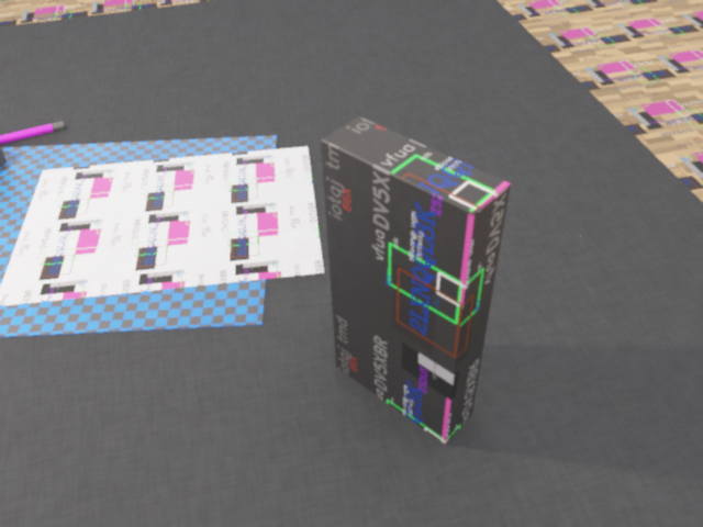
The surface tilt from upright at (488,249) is 0 deg.
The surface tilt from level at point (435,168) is 0 deg.
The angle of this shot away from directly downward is 47 deg.
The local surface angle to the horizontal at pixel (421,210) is 90 deg.
